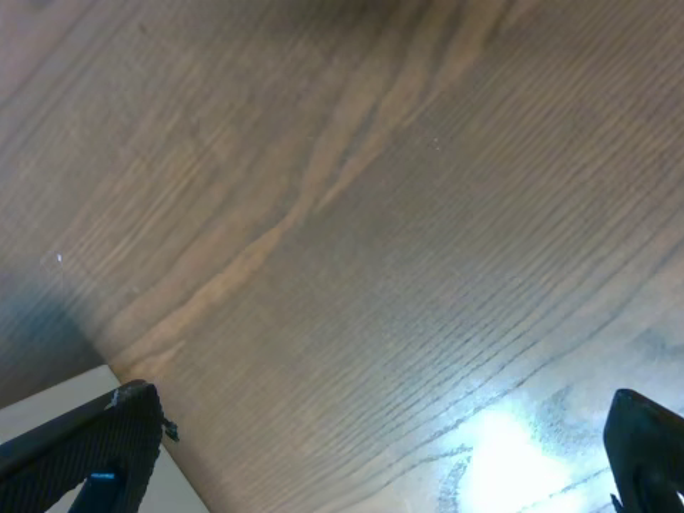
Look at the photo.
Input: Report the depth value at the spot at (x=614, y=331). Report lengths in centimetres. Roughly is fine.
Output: 25 centimetres
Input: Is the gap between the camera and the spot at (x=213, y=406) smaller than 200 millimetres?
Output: Nope
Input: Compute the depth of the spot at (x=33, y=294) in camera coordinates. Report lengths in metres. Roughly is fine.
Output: 0.39 metres
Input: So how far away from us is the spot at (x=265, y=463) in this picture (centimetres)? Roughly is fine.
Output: 34 centimetres
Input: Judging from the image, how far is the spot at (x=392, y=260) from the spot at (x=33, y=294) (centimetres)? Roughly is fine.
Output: 30 centimetres
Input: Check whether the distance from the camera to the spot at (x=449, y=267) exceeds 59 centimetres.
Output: Nope
